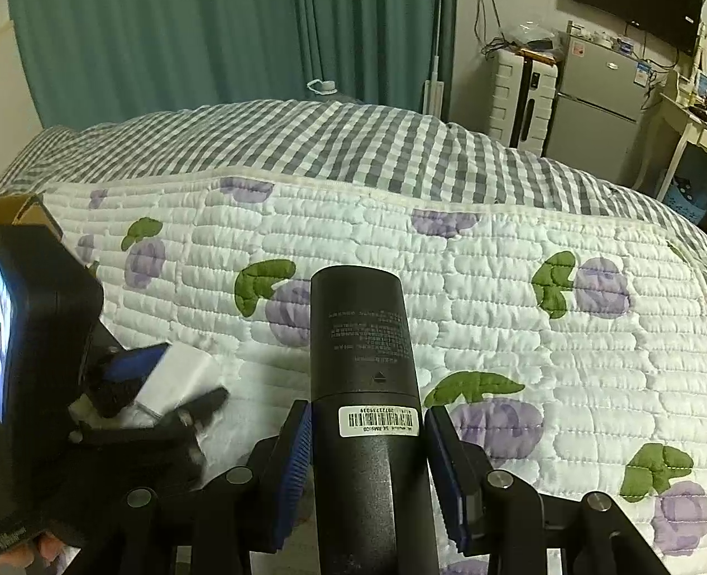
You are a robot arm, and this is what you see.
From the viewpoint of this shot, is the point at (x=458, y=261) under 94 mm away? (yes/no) No
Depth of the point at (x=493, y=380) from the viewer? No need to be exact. 166 mm
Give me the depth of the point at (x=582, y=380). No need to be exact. 145 mm
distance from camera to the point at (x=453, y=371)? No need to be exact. 184 mm
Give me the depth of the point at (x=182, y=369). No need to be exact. 194 mm
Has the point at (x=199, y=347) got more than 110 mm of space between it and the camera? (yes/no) Yes
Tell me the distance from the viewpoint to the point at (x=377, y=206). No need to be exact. 232 mm
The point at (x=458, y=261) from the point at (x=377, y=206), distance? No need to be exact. 67 mm
